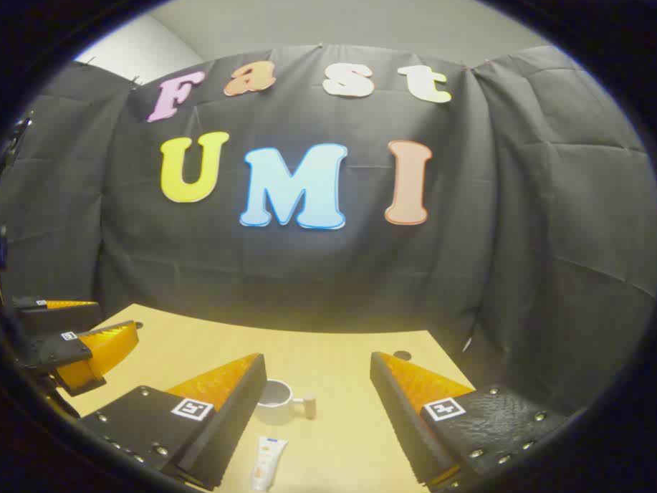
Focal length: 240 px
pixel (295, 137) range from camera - 651 mm
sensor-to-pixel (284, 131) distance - 648 mm
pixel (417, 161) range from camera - 651 mm
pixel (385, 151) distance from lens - 651 mm
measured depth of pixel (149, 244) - 679 mm
